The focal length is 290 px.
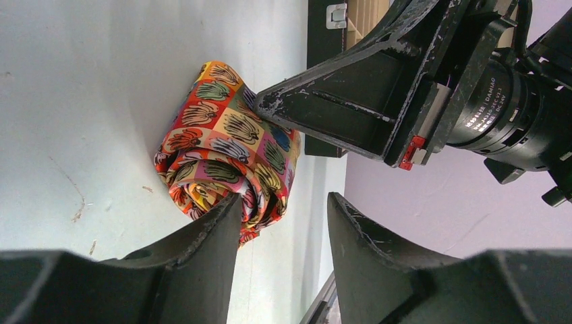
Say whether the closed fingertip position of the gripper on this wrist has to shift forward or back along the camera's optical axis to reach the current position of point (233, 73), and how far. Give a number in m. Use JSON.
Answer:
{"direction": "forward", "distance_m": 0.026}

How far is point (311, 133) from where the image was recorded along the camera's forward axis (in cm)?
17.1

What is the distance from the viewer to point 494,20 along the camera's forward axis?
138 mm

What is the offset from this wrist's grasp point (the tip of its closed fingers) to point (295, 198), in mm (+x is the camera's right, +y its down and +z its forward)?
(13, 28, 227)

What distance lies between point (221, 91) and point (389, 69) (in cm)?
9.4

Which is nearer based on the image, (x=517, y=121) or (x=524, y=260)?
(x=524, y=260)

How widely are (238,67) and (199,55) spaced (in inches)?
1.83

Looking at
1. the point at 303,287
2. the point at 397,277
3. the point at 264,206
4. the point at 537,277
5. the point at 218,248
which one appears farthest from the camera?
the point at 303,287

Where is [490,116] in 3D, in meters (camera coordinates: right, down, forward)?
(0.118, -0.027, 0.168)

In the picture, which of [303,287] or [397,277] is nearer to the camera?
[397,277]

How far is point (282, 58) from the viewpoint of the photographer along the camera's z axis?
0.30 metres

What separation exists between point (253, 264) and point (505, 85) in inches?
9.61

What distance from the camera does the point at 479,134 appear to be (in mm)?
177

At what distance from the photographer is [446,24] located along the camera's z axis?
0.15m

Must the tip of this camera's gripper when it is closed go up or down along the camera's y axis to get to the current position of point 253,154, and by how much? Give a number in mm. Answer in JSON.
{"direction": "up", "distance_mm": 22}

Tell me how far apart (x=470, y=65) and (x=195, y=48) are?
6.14 inches

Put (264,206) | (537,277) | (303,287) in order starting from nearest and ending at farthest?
(537,277)
(264,206)
(303,287)

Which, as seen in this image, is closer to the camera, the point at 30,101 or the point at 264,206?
the point at 30,101

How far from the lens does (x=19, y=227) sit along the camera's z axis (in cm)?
10.4

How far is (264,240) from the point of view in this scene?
29.7 centimetres

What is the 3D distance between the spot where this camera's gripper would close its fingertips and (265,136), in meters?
0.04

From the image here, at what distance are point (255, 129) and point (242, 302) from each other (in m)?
0.18

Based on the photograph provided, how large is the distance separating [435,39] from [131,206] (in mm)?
178

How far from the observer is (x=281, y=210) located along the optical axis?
0.526 ft

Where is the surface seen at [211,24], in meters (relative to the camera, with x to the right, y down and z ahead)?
(-0.051, -0.092, 0.192)

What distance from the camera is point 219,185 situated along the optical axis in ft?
0.49

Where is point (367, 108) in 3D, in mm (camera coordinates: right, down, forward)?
(46, -31, 167)
